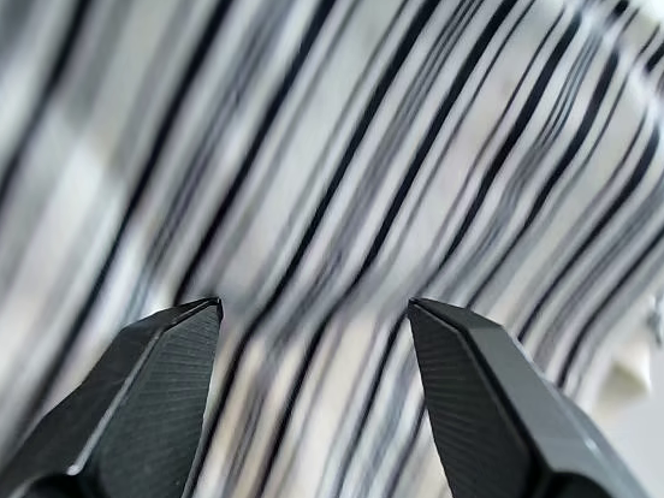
Q: quick check: point (488, 195) or point (486, 416) closer to cam?
A: Point (486, 416), I think.
Q: distance camera point (307, 391)
Report lengths in cm.
A: 11.5 centimetres or so.
Q: Depth to point (385, 227), please. Report lengths in cm.
A: Maybe 11.7 centimetres.
